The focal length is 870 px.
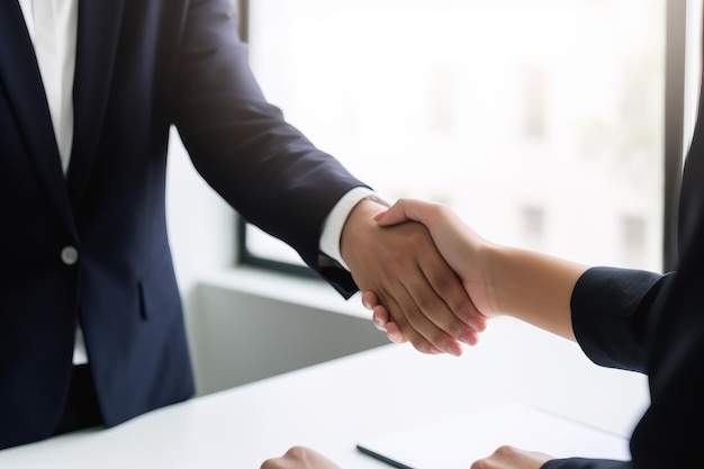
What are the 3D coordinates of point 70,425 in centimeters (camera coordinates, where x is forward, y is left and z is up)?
(143, 46, -31)

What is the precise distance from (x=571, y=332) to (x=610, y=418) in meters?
0.28

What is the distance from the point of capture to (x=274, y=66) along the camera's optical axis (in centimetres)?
298

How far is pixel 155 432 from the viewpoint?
121 cm

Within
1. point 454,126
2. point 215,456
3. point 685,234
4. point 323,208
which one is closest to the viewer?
point 685,234

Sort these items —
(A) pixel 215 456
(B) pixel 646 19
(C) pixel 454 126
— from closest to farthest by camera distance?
(A) pixel 215 456
(B) pixel 646 19
(C) pixel 454 126

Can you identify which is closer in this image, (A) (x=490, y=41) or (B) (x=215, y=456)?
(B) (x=215, y=456)

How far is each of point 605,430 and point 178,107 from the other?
91cm

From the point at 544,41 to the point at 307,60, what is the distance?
2.92 feet

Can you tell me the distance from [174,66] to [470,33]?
111cm

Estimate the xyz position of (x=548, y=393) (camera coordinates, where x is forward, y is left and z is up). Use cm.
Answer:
(146, -33, -27)

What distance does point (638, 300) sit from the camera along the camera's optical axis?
980 millimetres

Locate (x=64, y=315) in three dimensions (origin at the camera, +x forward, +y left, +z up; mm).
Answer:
(1381, 455, -128)

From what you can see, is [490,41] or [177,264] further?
[177,264]

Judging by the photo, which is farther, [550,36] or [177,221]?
[177,221]

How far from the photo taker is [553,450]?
1140 mm

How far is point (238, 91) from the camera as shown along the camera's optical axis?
1.55 m

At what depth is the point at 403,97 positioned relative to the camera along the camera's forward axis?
2609 mm

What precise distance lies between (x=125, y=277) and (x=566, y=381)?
0.78 meters

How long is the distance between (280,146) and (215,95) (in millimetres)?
163

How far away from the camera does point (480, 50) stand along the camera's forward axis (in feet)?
7.84

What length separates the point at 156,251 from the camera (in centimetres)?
155

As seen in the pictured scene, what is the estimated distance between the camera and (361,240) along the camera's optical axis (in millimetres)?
1414
